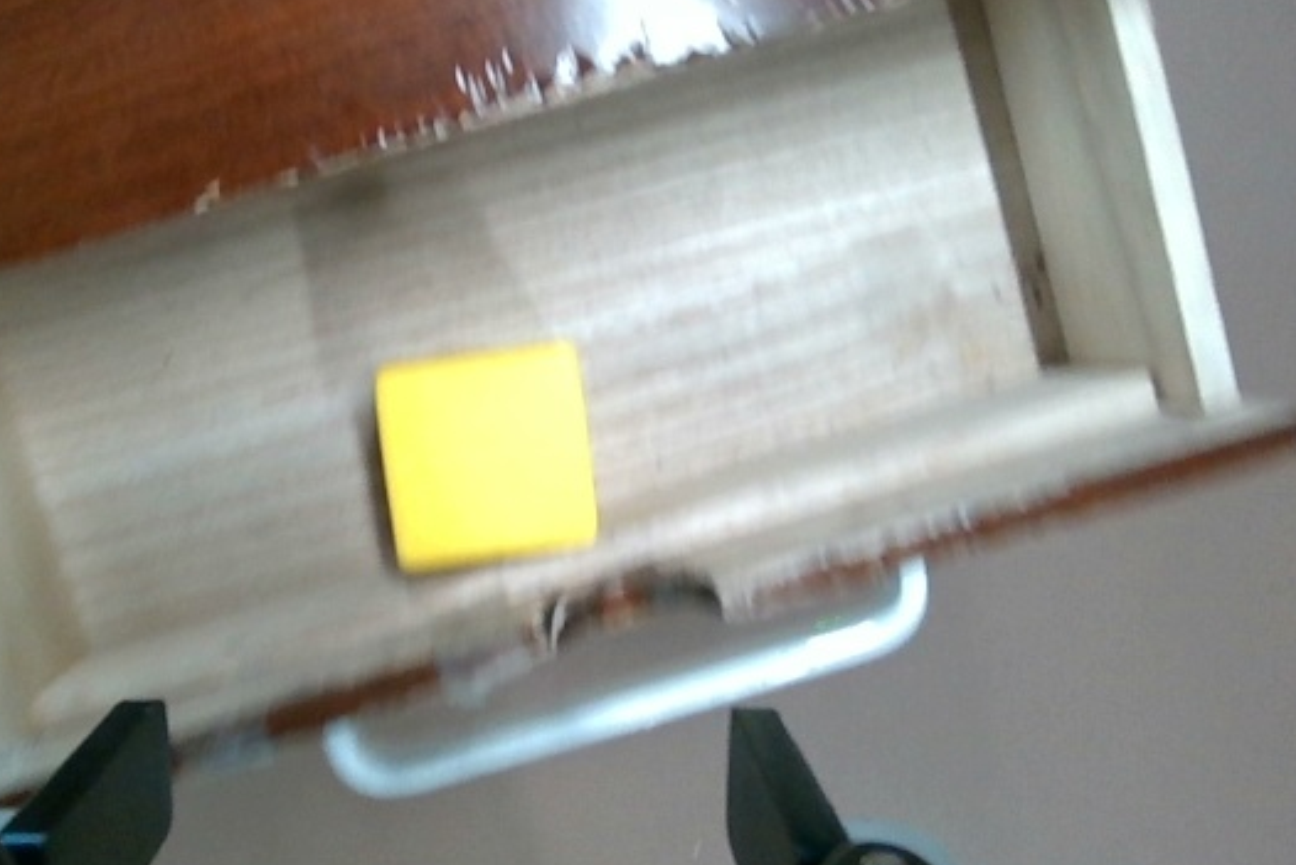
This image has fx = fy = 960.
<question>For a 4 inches opening, is the yellow block seen at (484, 439) narrow enough? True or false?</question>
<answer>True</answer>
<question>Between the white handle seen at (375, 762) and the yellow block seen at (484, 439), what's the distance? No need to be exact.</question>
<answer>4 inches</answer>
<question>How far into the scene is the yellow block seen at (484, 439), counting from the camera? No need to be exact.</question>
<answer>9 inches</answer>
